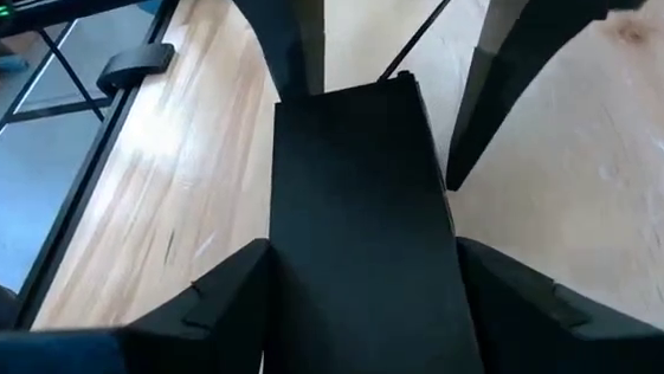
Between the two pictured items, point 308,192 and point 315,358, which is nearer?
point 315,358

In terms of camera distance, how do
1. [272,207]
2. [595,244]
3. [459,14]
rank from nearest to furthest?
[272,207] → [595,244] → [459,14]

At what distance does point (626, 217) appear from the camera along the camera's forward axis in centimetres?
13.8

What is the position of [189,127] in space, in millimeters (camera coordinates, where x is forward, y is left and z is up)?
(241, 90, 38)

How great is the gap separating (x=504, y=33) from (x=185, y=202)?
0.548ft

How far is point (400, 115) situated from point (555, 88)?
109mm

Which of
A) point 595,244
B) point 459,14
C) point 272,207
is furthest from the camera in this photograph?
point 459,14

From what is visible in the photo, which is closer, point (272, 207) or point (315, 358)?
point (315, 358)

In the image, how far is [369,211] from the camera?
99mm

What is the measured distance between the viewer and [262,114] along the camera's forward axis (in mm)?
230

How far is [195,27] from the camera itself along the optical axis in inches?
12.41

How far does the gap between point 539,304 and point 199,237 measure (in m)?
0.16

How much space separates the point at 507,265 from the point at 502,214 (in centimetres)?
7.1

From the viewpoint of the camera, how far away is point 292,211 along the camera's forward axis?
0.10 meters

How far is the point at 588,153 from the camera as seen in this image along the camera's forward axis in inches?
6.12

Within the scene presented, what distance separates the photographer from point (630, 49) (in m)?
0.18

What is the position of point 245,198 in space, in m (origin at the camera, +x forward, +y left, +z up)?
(0.194, 0.044, -0.006)

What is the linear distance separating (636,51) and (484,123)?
114mm

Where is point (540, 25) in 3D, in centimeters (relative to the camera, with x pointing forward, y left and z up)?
(10.5, -5.7, 4.4)

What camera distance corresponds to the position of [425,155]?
10.5cm

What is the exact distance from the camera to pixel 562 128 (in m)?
0.17

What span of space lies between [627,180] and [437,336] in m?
0.12

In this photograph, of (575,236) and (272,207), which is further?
(575,236)
